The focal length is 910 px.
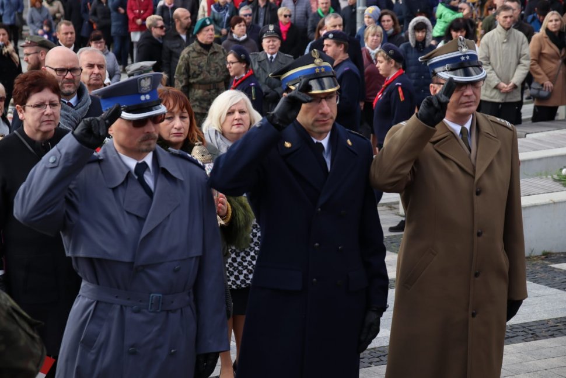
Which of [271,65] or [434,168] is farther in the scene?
[271,65]

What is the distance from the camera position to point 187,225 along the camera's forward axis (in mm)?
3838

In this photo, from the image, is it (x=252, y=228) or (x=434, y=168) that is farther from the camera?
(x=252, y=228)

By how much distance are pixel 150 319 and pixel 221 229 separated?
1.63 m

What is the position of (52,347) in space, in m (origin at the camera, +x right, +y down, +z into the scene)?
(-1.23, 0.84, 4.83)

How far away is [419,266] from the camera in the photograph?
4.57 metres

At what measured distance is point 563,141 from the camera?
12.1 meters

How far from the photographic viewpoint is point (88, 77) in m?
7.19

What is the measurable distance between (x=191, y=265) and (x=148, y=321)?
11.6 inches

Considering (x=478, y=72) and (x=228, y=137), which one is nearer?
(x=478, y=72)

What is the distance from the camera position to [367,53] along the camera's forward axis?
13.1 metres

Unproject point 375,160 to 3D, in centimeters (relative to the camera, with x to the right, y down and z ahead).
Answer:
(45, -14, 439)

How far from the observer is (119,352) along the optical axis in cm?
373

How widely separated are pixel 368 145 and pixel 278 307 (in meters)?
0.91

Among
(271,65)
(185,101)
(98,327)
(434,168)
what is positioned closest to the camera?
(98,327)

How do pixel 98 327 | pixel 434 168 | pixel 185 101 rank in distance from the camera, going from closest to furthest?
pixel 98 327 → pixel 434 168 → pixel 185 101

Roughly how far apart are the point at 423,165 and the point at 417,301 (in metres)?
0.70

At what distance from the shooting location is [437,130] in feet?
15.0

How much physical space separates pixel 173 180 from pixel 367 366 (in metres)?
2.70

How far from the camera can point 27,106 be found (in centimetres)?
494

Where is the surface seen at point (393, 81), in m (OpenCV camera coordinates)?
(1.23, -1.20, 10.12)

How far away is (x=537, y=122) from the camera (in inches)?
551

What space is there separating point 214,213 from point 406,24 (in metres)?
13.2
